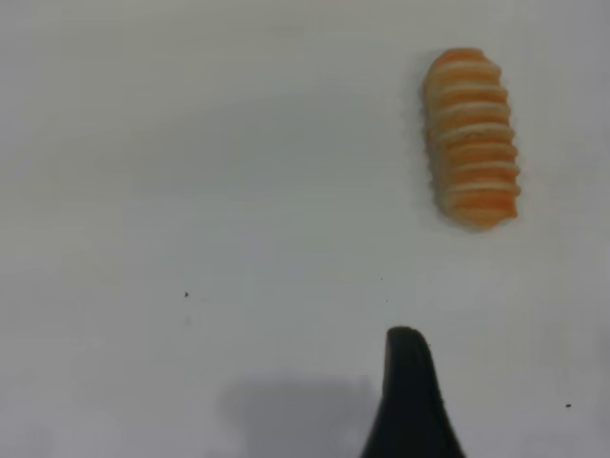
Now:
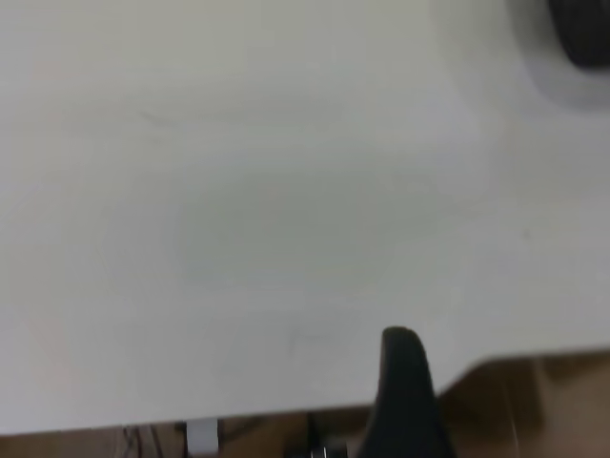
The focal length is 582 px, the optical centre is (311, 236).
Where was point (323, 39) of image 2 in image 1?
[352, 188]
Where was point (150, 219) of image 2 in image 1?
[185, 407]
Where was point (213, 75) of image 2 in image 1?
[240, 238]
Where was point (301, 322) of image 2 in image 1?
out of view
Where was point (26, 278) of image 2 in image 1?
out of view
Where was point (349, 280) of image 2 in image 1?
out of view
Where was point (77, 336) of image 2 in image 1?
out of view
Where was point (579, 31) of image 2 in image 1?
out of view
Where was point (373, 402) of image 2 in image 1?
on the gripper
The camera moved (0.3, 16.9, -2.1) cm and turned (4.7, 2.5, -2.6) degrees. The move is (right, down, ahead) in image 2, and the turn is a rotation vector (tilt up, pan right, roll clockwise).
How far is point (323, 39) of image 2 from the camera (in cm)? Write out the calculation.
Same point in image 1: (352, 188)
Lens distortion: small
With the camera's turn undone = (352, 188) rotated by (-4.7, -2.5, 2.6) degrees = (327, 237)
Disparity in y = 237 − 39 = 198 px
Pixels from centre = 237 − 236 = 1 px
Depth = (focal length × move down − pixels from centre × move ahead) / disparity = (582 × 16.9 − 1 × (-2.1)) / 198 = (9835.8 − (-2.1)) / 198 = 9837.9 / 198 = 49.7 cm
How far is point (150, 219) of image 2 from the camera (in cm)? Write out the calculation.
Same point in image 1: (185, 407)
Lens distortion: small
With the camera's turn undone = (185, 407) rotated by (-4.7, -2.5, 2.6) degrees = (145, 456)
Disparity in y = 456 − 219 = 237 px
Pixels from centre = 456 − 236 = 220 px
Depth = (focal length × move down − pixels from centre × move ahead) / disparity = (582 × 16.9 − 220 × (-2.1)) / 237 = (9835.8 − (-462)) / 237 = 10297.8 / 237 = 43.5 cm
